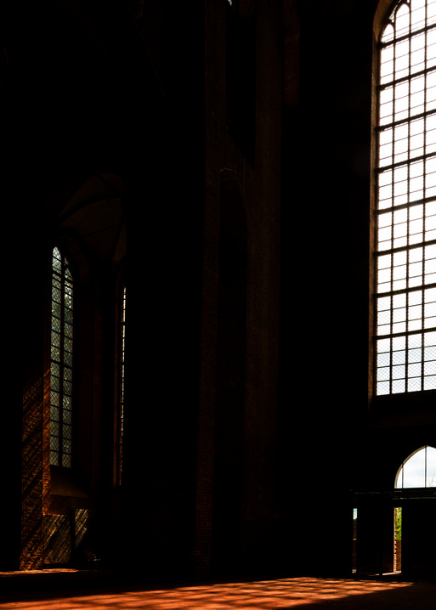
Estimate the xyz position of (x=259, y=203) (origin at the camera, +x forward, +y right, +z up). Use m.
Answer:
(19.01, 0.95, 2.31)

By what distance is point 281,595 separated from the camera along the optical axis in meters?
12.0

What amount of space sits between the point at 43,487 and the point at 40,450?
80 cm

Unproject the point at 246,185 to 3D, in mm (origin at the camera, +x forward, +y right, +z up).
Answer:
(17952, 622, 2570)

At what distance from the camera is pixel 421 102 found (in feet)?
72.5

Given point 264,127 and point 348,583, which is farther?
point 264,127

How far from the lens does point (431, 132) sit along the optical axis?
21708mm

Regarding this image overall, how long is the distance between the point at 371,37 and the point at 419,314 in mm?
7930

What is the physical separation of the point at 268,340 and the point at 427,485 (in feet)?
16.7

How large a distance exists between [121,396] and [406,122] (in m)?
11.7

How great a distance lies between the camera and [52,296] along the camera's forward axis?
76.0 feet

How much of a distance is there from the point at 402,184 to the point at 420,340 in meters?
4.23

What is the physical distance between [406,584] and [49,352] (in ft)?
32.5

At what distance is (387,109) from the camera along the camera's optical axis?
22813mm

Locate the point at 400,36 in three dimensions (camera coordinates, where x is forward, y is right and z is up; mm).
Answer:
(22863, 5014, 7358)

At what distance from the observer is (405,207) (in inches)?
856

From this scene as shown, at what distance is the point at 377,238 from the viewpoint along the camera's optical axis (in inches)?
878

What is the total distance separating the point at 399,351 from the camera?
21.1 m

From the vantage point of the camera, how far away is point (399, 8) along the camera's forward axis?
23.2 metres
